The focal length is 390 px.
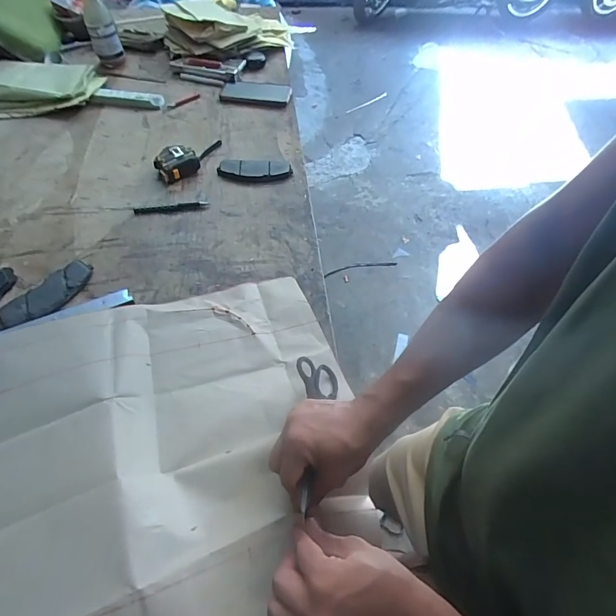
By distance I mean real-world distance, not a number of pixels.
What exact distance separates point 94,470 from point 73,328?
0.225 m

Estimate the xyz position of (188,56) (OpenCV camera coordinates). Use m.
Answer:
(-0.323, -0.679, 1.060)

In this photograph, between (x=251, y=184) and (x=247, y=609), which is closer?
(x=247, y=609)

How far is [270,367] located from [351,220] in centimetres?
161.9

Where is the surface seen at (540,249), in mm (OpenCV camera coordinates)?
(205, -52, 345)

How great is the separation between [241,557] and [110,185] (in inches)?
27.93

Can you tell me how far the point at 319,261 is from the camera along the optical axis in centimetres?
68.1

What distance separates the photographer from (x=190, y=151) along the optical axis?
79.5 cm

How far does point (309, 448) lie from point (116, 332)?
1.121ft

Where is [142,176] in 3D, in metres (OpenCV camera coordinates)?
(-0.343, -0.272, 0.814)

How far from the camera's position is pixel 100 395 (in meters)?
0.487

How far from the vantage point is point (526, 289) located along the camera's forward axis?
0.359 metres

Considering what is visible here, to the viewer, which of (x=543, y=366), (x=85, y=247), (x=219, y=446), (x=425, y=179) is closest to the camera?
(x=543, y=366)

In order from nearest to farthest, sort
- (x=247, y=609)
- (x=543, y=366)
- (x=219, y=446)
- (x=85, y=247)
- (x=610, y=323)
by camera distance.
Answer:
(x=610, y=323)
(x=543, y=366)
(x=247, y=609)
(x=219, y=446)
(x=85, y=247)

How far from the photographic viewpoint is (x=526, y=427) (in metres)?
0.279

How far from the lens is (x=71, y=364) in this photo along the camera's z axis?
1.720 ft

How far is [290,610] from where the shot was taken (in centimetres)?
32.2

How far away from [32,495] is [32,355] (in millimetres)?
188

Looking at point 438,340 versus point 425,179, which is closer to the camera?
point 438,340

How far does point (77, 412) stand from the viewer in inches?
18.84

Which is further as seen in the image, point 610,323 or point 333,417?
point 333,417

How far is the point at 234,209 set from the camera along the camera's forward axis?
74.9 cm

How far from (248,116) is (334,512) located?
870 mm
